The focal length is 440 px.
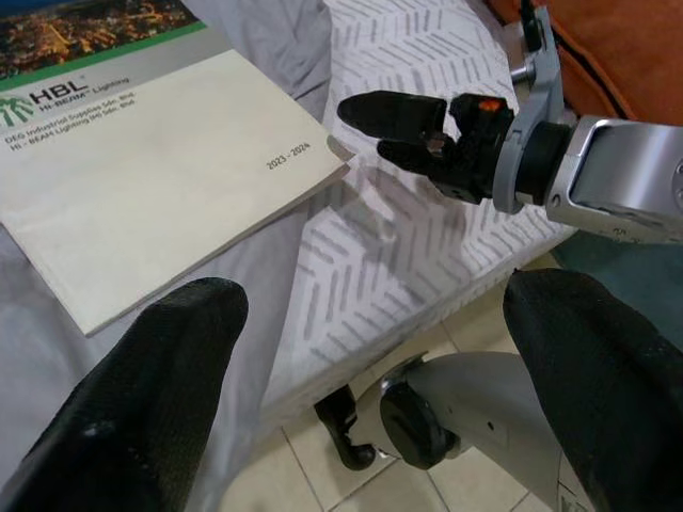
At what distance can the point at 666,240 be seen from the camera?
198 millimetres

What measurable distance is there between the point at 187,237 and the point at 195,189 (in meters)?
0.034

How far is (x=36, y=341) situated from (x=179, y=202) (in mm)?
107

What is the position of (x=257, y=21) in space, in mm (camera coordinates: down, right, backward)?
(-192, -72, -350)

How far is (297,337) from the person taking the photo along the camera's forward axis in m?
0.305

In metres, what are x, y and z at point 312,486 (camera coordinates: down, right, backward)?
(0.370, -0.054, -0.687)

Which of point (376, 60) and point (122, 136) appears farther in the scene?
point (376, 60)

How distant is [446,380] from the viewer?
1.211 ft

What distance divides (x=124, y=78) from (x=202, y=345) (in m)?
0.288

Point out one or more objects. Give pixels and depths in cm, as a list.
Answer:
- booklet (139, 182): 26.1 cm

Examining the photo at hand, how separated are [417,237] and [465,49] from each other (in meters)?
0.240

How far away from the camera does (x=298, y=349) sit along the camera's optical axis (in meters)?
0.304

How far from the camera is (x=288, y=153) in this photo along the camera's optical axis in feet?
0.985

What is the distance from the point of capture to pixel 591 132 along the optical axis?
0.204 meters

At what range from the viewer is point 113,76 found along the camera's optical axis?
0.293 m

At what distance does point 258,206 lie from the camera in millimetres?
278

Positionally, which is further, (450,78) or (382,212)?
(450,78)

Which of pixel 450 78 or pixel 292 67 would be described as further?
pixel 450 78
